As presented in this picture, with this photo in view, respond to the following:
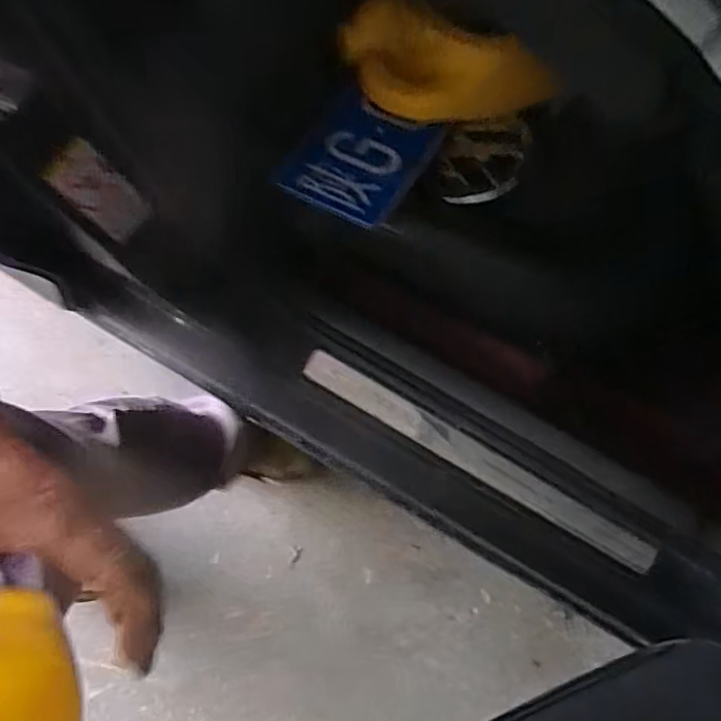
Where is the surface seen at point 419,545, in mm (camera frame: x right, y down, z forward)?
(105, 336, 1056)

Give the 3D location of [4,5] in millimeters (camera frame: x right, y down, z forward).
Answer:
(-260, -259, 413)

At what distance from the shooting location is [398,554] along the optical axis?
105.5cm

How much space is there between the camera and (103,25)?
0.45m

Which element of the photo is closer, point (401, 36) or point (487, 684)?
point (401, 36)

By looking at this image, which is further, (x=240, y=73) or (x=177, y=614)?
(x=177, y=614)

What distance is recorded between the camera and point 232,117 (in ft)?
1.96

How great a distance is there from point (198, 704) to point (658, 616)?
2.459 feet

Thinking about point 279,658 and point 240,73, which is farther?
point 279,658

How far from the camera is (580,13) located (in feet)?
1.93

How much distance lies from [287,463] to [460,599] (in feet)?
1.33

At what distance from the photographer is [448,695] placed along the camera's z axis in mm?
1017

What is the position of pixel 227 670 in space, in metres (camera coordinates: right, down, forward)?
(-0.235, 0.549, 1.009)

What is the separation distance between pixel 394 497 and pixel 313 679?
0.46 meters

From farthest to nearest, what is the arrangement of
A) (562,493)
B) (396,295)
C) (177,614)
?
(177,614) > (396,295) > (562,493)

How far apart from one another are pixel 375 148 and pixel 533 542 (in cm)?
60.1

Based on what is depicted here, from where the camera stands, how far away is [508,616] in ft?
3.39

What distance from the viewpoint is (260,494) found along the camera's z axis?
104.7 centimetres

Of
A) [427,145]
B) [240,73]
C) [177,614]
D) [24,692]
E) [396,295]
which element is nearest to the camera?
[24,692]

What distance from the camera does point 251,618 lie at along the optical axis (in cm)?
102.9

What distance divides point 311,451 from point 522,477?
0.27m

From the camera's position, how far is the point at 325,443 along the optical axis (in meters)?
0.79

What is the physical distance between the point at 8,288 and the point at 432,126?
2.846 ft
